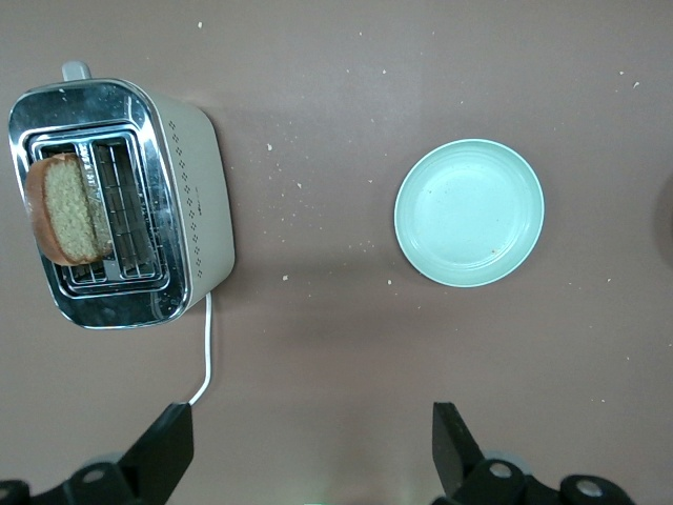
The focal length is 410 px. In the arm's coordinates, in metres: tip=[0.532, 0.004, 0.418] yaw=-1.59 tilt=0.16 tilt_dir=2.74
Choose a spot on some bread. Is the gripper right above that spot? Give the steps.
Bread: pixel (64, 215)
Where the gripper would land: (350, 229)
Gap right in the picture ~ -0.256 m
Gap up in the picture ~ 0.052 m
Picture right, in the arm's axes = (cos(yaw), sin(yaw)) = (cos(-1.59), sin(-1.59)) = (-0.019, -1.000)
Picture up, in the arm's axes = (-sin(yaw), cos(yaw)) = (1.000, -0.019)
Move = gap right * picture right + gap up * picture up = -0.256 * (-0.019, -1.000) + 0.052 * (1.000, -0.019) = (0.057, 0.255) m
Target = tip + move = (0.532, 0.004) + (0.057, 0.255) = (0.589, 0.259) m
Distance to move = sqrt(0.057**2 + 0.255**2) = 0.261 m
Lined up (within 0.02 m)? 0.261 >= 0.02, so no
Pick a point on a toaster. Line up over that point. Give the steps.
Toaster: pixel (145, 146)
Where the gripper would land: (350, 229)
Gap right in the picture ~ -0.187 m
Gap up in the picture ~ 0.112 m
Picture right, in the arm's axes = (cos(yaw), sin(yaw)) = (cos(-1.59), sin(-1.59)) = (-0.019, -1.000)
Picture up, in the arm's axes = (-sin(yaw), cos(yaw)) = (1.000, -0.019)
Move = gap right * picture right + gap up * picture up = -0.187 * (-0.019, -1.000) + 0.112 * (1.000, -0.019) = (0.116, 0.185) m
Target = tip + move = (0.532, 0.004) + (0.116, 0.185) = (0.648, 0.189) m
Distance to move = sqrt(0.116**2 + 0.185**2) = 0.218 m
Lined up already (within 0.02 m)? 0.218 >= 0.02, so no
